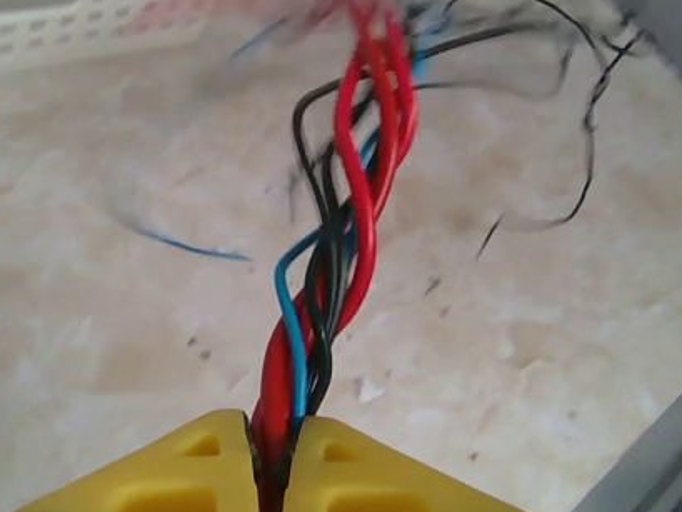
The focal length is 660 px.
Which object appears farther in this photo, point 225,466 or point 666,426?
point 666,426

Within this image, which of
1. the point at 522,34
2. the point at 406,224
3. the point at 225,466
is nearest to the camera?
the point at 225,466

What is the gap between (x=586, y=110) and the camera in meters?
0.521

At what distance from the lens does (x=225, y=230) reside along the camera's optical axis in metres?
0.331

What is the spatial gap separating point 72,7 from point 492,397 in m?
0.286

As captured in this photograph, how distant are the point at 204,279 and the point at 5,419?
0.349 feet

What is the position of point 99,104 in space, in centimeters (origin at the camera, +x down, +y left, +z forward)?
(-8.0, 12.8, 33.3)

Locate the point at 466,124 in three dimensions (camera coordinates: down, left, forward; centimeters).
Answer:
(-9.0, -8.4, 45.2)

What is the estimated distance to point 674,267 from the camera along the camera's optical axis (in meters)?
0.471

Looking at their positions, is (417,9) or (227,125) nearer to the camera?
(227,125)

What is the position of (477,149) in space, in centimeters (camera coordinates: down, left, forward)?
(-7.1, -9.0, 44.4)

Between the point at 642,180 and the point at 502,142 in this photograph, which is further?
the point at 642,180

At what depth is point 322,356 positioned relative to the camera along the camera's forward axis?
0.094m

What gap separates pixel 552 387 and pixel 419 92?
20.5 centimetres

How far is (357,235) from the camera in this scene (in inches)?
3.89

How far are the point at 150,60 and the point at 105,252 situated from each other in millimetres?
128

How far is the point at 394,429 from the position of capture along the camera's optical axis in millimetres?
320

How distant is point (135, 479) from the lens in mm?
72

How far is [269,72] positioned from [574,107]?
25.2cm

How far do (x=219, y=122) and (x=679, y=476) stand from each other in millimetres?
318

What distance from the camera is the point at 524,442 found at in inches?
13.72

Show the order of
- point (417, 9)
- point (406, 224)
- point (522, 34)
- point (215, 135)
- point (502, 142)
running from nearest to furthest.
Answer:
point (215, 135), point (406, 224), point (502, 142), point (417, 9), point (522, 34)

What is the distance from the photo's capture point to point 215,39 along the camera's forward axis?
15.38 inches
